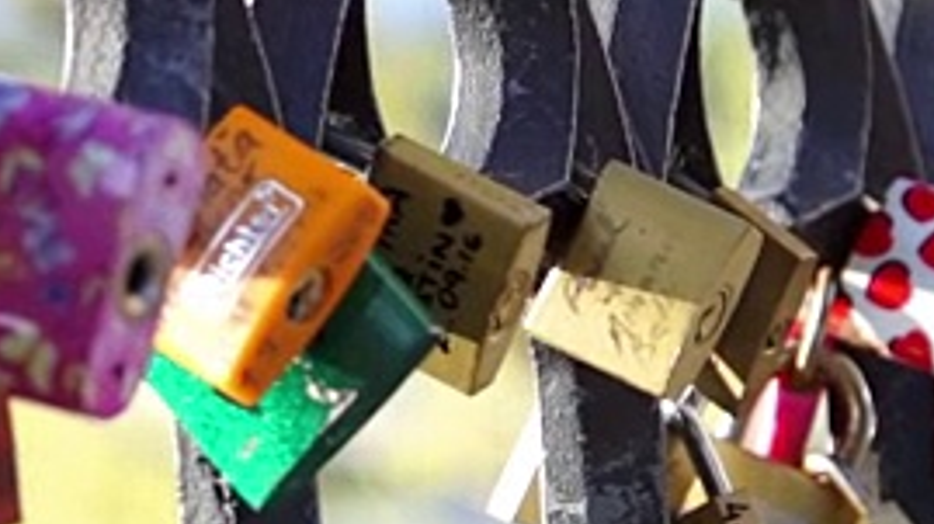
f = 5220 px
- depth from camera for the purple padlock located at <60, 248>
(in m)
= 0.72
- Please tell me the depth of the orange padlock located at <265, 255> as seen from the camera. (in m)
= 0.76
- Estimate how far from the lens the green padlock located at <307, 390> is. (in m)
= 0.79
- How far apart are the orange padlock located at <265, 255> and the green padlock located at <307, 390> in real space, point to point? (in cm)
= 3
